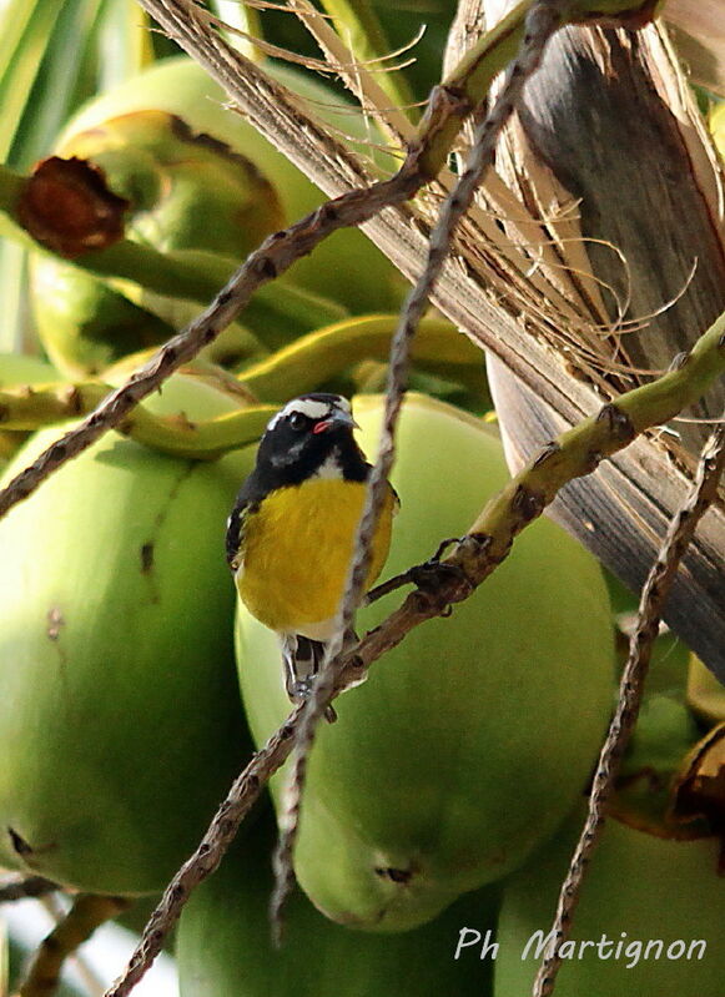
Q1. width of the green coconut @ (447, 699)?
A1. 7.4 inches

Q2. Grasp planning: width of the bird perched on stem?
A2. 2.2 inches

